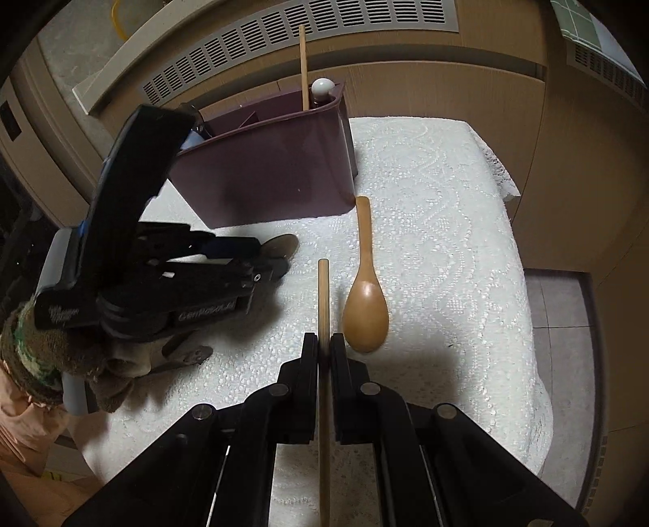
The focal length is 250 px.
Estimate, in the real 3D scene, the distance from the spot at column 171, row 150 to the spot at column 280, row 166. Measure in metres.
0.122 m
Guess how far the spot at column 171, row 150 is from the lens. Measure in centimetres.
7.2 cm
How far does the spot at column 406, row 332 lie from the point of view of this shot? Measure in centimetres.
15.3 cm
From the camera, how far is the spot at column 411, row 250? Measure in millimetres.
186 mm
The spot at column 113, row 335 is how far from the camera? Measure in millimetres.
74 mm
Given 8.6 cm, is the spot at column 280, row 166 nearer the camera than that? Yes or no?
no
